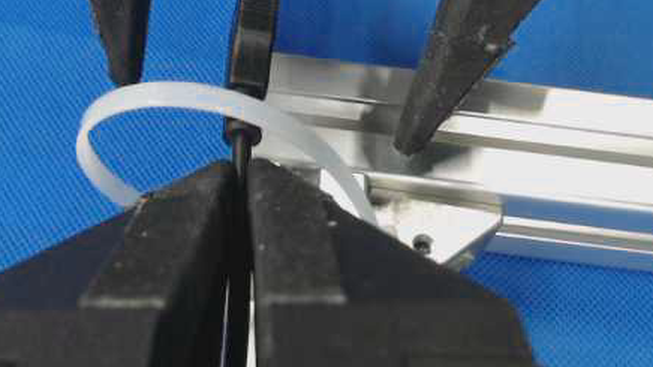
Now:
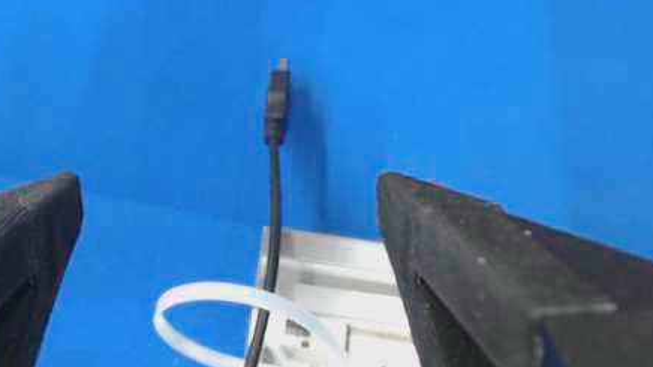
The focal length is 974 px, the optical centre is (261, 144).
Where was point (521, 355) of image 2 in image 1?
on the gripper
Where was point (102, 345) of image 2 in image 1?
[15, 236]
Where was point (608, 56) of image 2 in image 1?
out of view
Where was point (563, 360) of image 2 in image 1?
on the gripper
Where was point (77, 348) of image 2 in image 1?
out of view
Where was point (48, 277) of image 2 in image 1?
on the gripper
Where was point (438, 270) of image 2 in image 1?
on the gripper
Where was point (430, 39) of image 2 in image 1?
out of view
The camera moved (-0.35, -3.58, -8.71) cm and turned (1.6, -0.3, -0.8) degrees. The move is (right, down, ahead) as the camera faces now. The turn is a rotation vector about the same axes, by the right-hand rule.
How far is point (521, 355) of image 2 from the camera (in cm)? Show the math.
Match in image 1: it moves with the camera, so can't triangulate
Estimated depth ≈ 8.8 cm
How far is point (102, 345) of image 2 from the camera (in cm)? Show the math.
Match in image 1: (15, 236)
Lens distortion: small
Without the rotation = (15, 236) rotated by (-1.6, 0.3, 0.8) degrees = (18, 260)
Disparity in y = 260 − 345 = -85 px
Pixels from centre = 260 − 144 = 116 px
Depth = (focal length × move down − pixels from centre × move ahead) / disparity = (974 × (-3.58) − 116 × (-8.71)) / (-85) = (-3486.92 − (-1010.36)) / (-85) = -2476.56 / (-85) = 29.1 cm
